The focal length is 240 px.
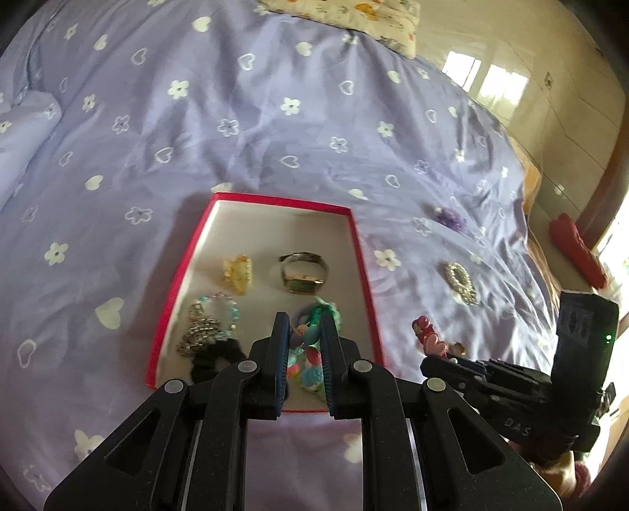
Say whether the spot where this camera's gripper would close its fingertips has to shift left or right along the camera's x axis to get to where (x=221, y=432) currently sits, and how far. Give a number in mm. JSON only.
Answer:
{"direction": "left", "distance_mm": 21}

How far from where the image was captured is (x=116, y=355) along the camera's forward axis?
0.551 feet

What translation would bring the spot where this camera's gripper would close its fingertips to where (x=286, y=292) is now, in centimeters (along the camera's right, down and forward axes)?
(-1.9, 0.4, 14.8)

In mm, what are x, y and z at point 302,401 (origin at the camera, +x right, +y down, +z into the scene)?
(0, 128, 192)

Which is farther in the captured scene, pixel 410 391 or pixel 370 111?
pixel 370 111

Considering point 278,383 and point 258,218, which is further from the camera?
point 258,218

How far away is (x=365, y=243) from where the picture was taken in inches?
14.57

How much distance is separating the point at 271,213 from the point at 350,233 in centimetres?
12.4

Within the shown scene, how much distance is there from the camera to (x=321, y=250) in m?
0.332

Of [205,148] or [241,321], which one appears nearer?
[241,321]

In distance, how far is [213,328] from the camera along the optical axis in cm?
22.3

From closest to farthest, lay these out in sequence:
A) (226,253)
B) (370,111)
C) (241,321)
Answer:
(241,321) → (226,253) → (370,111)

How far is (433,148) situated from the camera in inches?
20.95

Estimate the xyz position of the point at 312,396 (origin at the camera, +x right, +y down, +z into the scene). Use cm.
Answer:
(0.8, 12.5, 19.7)

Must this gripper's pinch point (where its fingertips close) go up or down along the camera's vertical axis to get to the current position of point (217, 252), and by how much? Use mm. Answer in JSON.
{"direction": "up", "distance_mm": 42}

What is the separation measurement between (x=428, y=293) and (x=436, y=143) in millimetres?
445

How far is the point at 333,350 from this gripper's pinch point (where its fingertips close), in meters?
0.044

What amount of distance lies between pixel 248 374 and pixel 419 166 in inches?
25.79

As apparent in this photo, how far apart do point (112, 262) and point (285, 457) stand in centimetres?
28.0

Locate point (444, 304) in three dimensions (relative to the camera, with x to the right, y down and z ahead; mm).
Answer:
(218, 70, 324)

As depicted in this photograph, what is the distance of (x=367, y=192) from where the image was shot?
1.501 ft

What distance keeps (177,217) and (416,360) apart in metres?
0.364

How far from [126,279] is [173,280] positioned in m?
0.059

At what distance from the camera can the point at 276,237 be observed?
0.335 m

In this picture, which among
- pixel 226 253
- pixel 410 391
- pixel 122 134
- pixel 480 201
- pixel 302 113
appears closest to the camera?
pixel 410 391

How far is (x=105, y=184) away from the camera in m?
0.295

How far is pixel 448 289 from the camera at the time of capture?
349 millimetres
